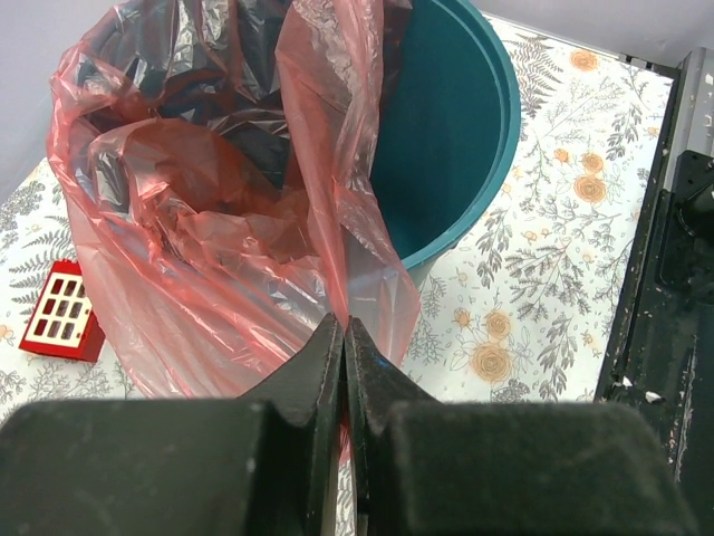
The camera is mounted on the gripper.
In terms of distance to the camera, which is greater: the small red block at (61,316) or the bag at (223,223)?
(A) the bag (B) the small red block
(B) the small red block
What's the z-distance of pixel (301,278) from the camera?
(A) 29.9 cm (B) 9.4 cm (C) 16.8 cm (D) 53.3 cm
(C) 16.8 cm
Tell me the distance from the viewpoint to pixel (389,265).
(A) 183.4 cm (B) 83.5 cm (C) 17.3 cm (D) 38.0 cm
(C) 17.3 cm
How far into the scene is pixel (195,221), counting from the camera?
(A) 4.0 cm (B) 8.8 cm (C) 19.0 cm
(C) 19.0 cm
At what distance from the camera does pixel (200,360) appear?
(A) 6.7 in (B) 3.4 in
(A) 6.7 in
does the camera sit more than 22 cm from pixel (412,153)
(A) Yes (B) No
(A) Yes
